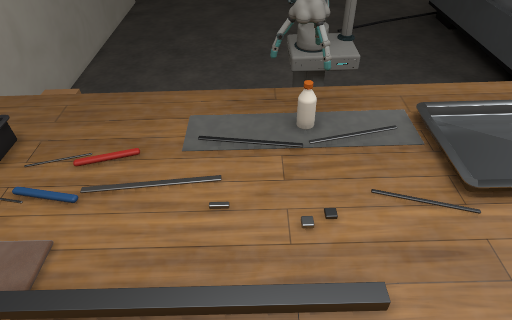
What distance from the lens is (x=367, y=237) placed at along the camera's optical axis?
0.937 metres

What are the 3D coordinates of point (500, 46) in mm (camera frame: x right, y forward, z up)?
(2080, 2972, 966)

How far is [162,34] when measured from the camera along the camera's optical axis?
4.244 meters

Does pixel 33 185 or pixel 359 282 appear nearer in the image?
pixel 359 282

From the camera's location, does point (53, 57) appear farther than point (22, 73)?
Yes

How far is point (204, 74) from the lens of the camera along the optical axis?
3.453 meters

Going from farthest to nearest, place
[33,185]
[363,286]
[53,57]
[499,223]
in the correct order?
[53,57] > [33,185] > [499,223] > [363,286]

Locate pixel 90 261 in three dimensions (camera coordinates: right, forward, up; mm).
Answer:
(-428, 904, -263)

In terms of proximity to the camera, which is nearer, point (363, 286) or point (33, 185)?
point (363, 286)

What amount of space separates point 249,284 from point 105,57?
3.660 metres

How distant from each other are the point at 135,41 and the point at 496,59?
146.64 inches

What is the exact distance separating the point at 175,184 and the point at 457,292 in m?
0.812

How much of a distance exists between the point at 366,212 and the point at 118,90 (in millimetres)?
2884

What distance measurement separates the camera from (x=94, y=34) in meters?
3.838

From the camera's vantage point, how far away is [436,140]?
47.90 inches

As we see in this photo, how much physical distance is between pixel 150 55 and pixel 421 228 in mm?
3534

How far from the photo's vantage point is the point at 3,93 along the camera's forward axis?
7.998 ft

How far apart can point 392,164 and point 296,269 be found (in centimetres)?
51.4

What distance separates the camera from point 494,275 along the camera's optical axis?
0.845m

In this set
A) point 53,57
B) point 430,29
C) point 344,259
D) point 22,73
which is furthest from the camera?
point 430,29

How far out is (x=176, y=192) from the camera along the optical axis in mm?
1079

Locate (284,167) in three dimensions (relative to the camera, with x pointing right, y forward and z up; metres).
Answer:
(0.094, 1.151, -0.025)

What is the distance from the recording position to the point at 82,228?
985mm
